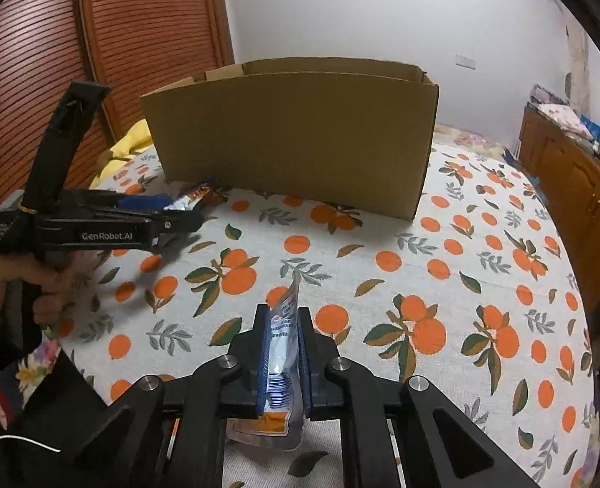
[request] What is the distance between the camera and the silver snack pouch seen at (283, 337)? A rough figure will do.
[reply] approximately 11 centimeters
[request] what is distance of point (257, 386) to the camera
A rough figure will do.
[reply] approximately 7 centimeters
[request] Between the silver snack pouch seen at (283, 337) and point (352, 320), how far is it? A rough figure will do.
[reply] approximately 6 centimeters
